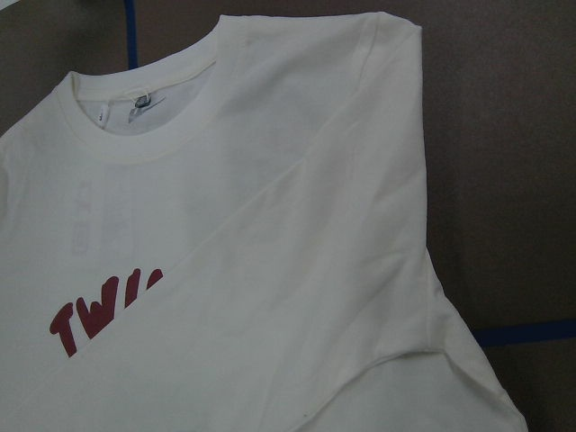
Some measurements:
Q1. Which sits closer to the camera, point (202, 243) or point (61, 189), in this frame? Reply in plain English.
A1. It looks like point (202, 243) is nearer.

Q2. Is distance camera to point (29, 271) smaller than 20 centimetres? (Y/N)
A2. N.

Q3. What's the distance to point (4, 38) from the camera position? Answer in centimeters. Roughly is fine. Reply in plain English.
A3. It's roughly 45 centimetres from the lens.

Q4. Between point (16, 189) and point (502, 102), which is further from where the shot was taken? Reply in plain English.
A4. It's point (16, 189).

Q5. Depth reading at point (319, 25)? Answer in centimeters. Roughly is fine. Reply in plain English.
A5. Around 31 centimetres.

